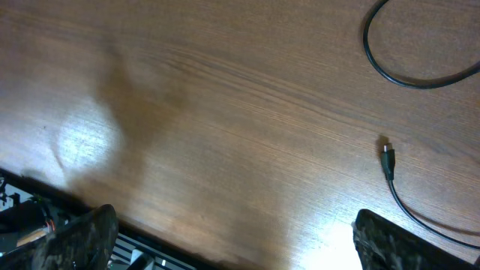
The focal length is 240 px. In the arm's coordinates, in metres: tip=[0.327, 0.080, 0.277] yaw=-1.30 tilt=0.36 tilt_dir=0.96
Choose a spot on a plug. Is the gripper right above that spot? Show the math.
Plug: pixel (387, 153)
Where the gripper would land: (282, 128)
Offset right in the image: about 0.146 m
Offset up in the image: about -0.029 m
Image right, in the arm's axes = (cos(yaw), sin(yaw)) = (cos(-1.30), sin(-1.30)) = (0.267, -0.964)
Image up, in the arm's axes = (-sin(yaw), cos(yaw)) = (0.964, 0.267)
Move = offset right * image right + offset up * image up = 0.146 * (0.267, -0.964) + (-0.029) * (0.964, 0.267) = (0.011, -0.148) m
New position = tip + move = (0.327, 0.080) + (0.011, -0.148) = (0.338, -0.068) m
Length of the move = sqrt(0.011^2 + (-0.148)^2) = 0.148 m
Lined up (within 0.02 m)? 0.148 >= 0.02, so no
